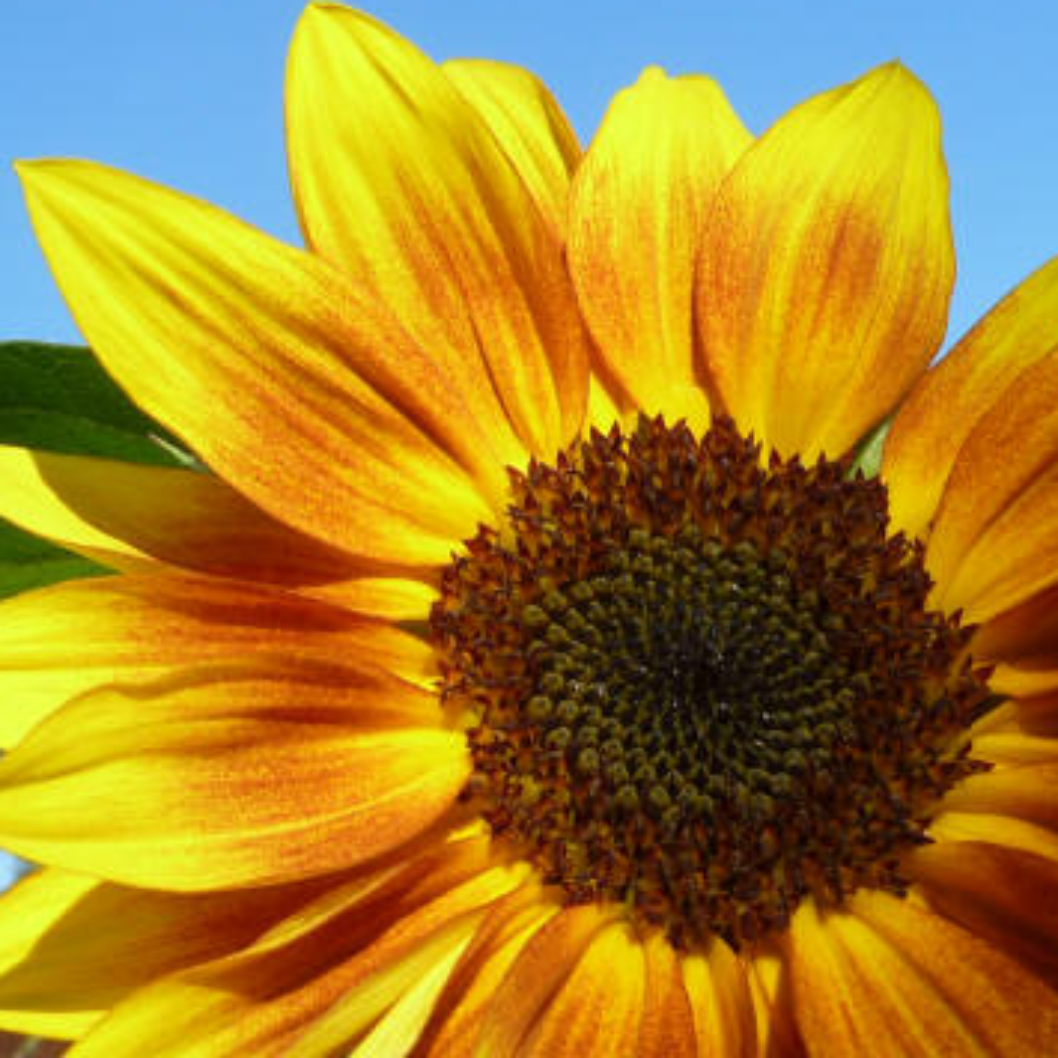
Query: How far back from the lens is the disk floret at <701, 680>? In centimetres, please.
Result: 25.9 centimetres.
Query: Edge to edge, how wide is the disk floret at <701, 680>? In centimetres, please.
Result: 5.4 centimetres.
